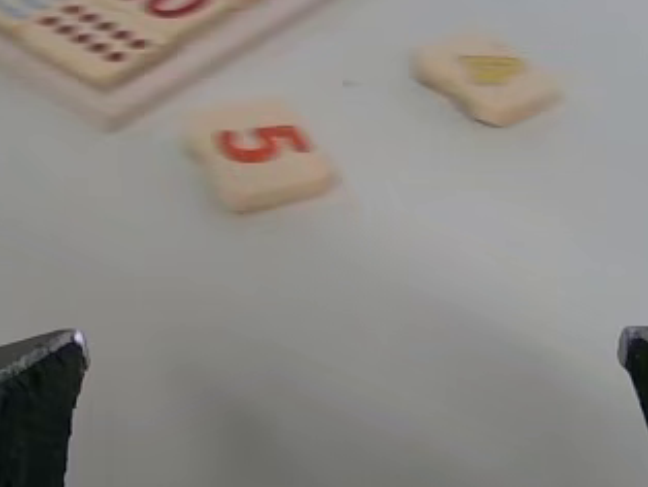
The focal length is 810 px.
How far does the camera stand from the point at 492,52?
0.818ft

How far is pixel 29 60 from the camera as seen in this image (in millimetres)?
226

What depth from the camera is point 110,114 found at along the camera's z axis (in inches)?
8.35

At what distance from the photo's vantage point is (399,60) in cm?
24.4

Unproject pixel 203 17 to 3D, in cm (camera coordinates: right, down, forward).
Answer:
(-3.6, -6.7, 24.4)

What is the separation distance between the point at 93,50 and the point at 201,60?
30 millimetres

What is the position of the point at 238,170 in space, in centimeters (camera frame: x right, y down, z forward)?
(-2.1, -1.8, 19.8)

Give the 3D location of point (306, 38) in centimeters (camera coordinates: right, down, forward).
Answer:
(-0.6, -6.2, 24.9)

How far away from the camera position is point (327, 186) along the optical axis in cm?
20.2

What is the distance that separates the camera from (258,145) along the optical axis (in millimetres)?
206

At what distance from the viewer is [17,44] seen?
230mm

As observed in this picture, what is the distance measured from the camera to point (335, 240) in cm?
18.8

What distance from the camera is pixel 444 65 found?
24.2 centimetres
